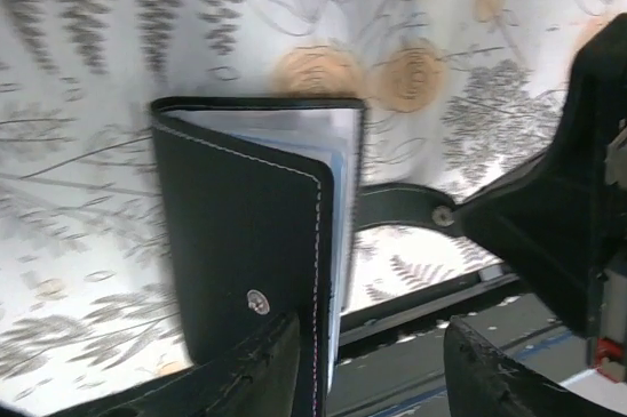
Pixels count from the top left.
- remaining stroke from the gripper tips to the card holder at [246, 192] (inches): 1
- the card holder left-right relation to gripper: left
